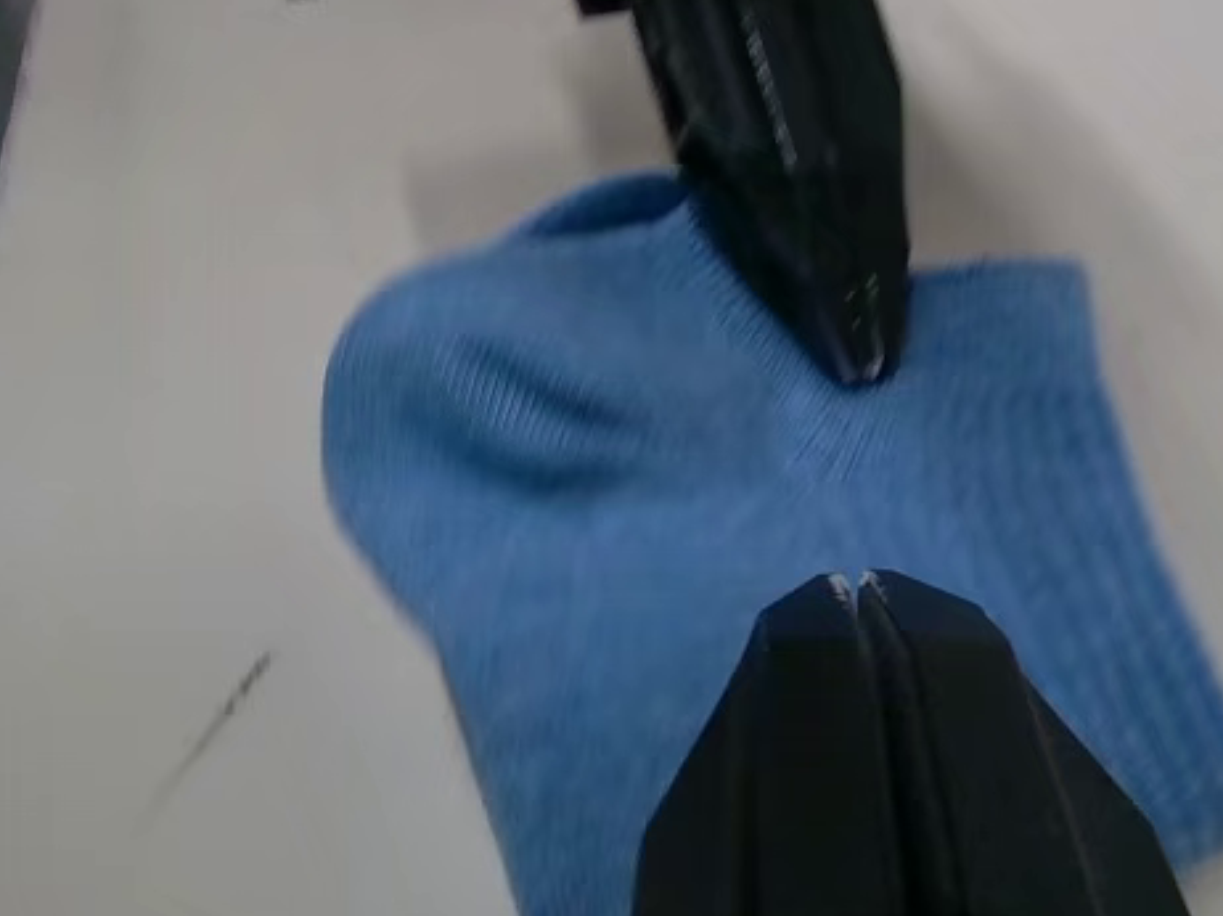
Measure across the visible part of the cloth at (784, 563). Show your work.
Actual size ≈ 8.9 cm
Endpoints: (448, 682), (1122, 444)
Size in the image = sqrt((1122 - 448)^2 + (682 - 444)^2) = 715 px
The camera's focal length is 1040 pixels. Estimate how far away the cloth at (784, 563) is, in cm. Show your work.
Distance from the camera = focal length * actual size / size in the image = 1040 * 8.9 / 715 = 12.9 cm
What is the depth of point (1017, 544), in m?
0.128
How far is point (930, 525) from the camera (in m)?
0.128
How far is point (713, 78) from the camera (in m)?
0.130
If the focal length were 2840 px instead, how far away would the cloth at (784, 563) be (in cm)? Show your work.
Distance from the camera = focal length * actual size / size in the image = 2840 * 8.9 / 715 = 35.4 cm
